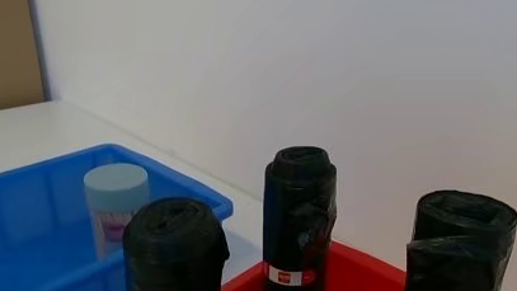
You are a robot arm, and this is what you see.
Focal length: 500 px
Width-wise, the light blue lid comes in at 0.047 m.
From the viewpoint of this photo, the light blue lid is 0.389 m away.
The real-world distance between the light blue lid seen at x=117, y=188 and the black roll seen at x=459, y=252 is approximately 0.276 m.
